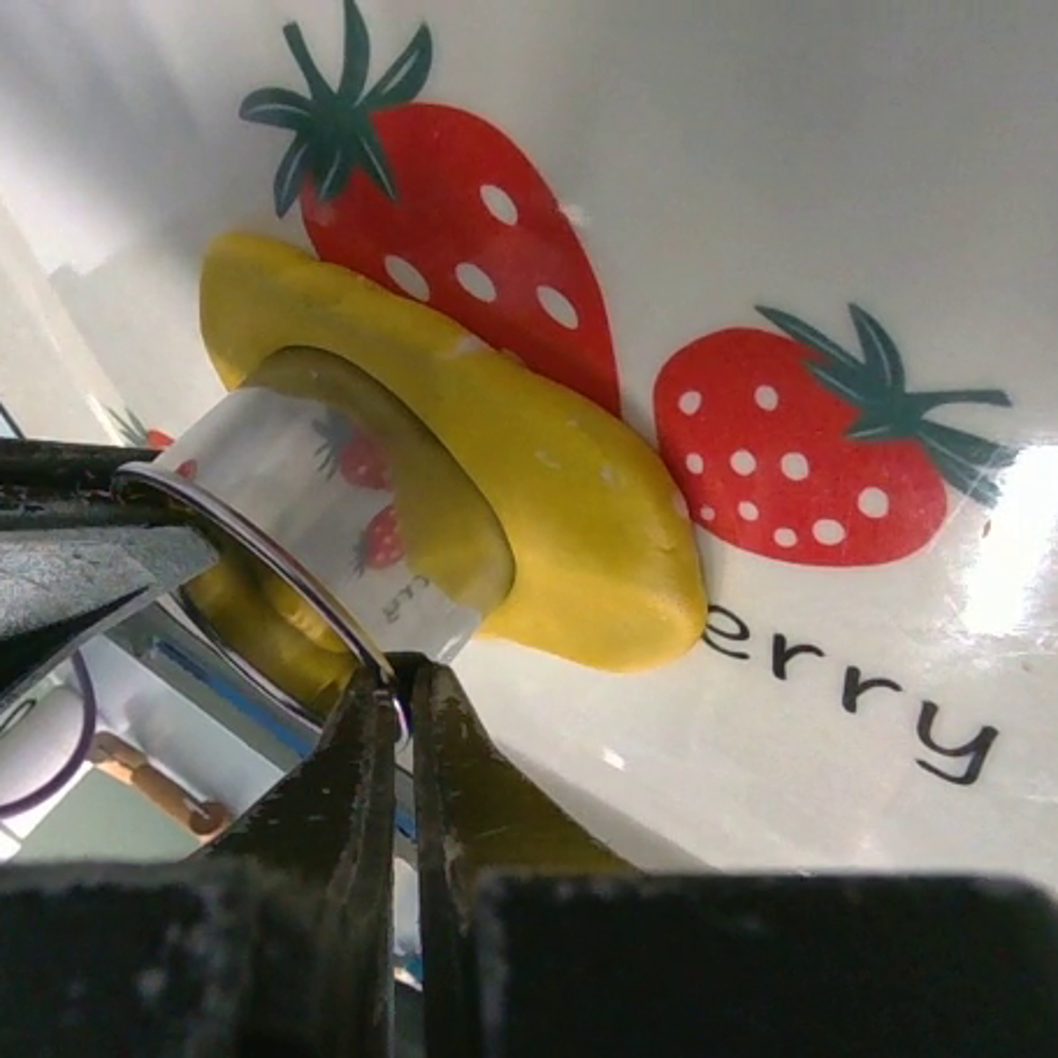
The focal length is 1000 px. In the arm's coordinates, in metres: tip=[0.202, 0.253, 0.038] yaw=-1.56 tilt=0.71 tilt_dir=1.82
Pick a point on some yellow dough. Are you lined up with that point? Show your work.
Yellow dough: at (606, 597)
Going straight down, the gripper lands at: (474, 605)
Gap right in the image ≈ 0.017 m
Gap up in the image ≈ 0.015 m
Image right, in the arm's axes = (cos(yaw), sin(yaw)) = (cos(-1.56), sin(-1.56)) = (0.011, -1.000)
Image up, in the arm's axes = (-sin(yaw), cos(yaw)) = (1.000, 0.011)
Move = gap right · image right + gap up · image up = 0.017 · (0.011, -1.000) + 0.015 · (1.000, 0.011) = (0.015, -0.017) m
Target = tip + move = (0.202, 0.253) + (0.015, -0.017) = (0.217, 0.236) m
Distance to move = √(0.015² + (-0.017)²) = 0.023 m
Lined up (within 0.02 m)? 0.023 ≥ 0.02, so no
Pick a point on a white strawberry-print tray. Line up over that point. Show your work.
White strawberry-print tray: at (943, 254)
Going straight down, the gripper lands at: (474, 605)
Gap right in the image ≈ 0.033 m
Gap up in the image ≈ 0.084 m
Image right, in the arm's axes = (cos(yaw), sin(yaw)) = (cos(-1.56), sin(-1.56)) = (0.011, -1.000)
Image up, in the arm's axes = (-sin(yaw), cos(yaw)) = (1.000, 0.011)
Move = gap right · image right + gap up · image up = 0.033 · (0.011, -1.000) + 0.084 · (1.000, 0.011) = (0.084, -0.032) m
Target = tip + move = (0.202, 0.253) + (0.084, -0.032) = (0.286, 0.221) m
Distance to move = √(0.084² + (-0.032)²) = 0.090 m
Lined up before the move (within 0.02 m)? 0.090 ≥ 0.02, so no
